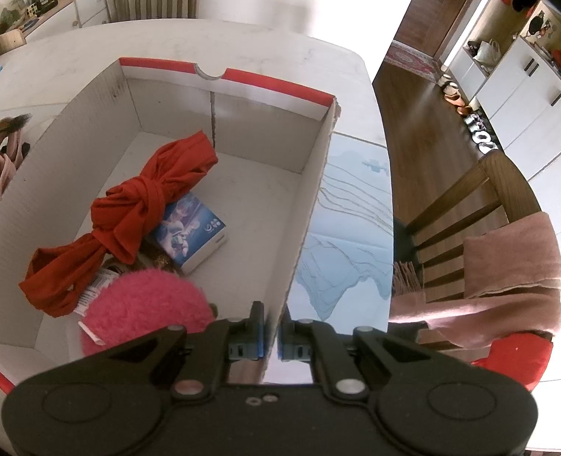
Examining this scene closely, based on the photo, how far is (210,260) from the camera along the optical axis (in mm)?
230

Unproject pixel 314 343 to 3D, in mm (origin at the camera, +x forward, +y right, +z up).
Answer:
(88, 12, -39)

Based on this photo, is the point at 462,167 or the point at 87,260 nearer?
the point at 87,260

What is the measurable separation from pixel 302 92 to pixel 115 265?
0.210 m

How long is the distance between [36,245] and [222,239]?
6.16 inches

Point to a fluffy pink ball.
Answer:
[144, 309]

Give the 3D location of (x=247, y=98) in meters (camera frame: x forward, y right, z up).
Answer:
(0.232, -0.029, 0.119)

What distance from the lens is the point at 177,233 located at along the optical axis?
20.5 cm

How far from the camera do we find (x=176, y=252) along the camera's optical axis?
0.199 metres

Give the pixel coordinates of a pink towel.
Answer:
[497,258]

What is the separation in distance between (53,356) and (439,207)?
2.837ft

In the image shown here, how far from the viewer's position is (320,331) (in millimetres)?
93

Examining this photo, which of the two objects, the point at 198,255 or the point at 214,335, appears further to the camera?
the point at 198,255

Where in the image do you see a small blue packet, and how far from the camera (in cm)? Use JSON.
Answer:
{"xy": [192, 228], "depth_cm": 20.8}

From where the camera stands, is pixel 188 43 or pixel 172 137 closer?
pixel 172 137

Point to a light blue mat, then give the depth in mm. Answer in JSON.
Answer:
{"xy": [350, 228], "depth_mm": 267}

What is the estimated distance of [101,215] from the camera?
16.4cm

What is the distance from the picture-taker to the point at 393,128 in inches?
65.14

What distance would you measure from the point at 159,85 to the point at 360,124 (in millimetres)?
249

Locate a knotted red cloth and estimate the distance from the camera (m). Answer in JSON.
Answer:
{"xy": [148, 191], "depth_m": 0.178}

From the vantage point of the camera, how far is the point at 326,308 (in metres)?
0.229

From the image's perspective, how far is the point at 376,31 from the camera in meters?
0.988
